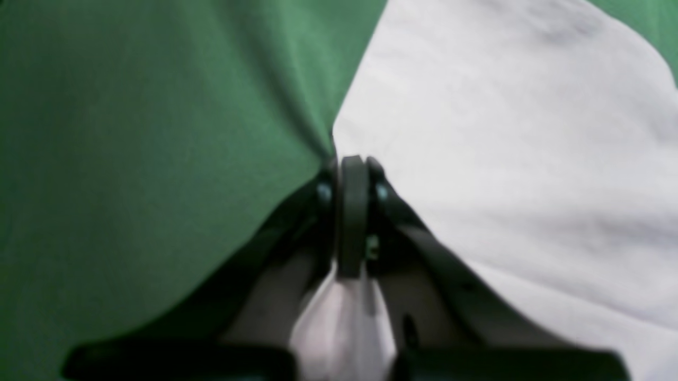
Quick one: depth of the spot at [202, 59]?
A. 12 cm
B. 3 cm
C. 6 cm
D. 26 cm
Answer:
A
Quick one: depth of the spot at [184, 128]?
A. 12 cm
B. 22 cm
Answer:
A
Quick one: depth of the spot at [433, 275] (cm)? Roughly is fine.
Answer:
7 cm
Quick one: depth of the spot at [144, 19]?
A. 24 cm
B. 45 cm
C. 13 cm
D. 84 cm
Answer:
C
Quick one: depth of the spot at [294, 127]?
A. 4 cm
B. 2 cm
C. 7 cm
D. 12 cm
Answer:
D
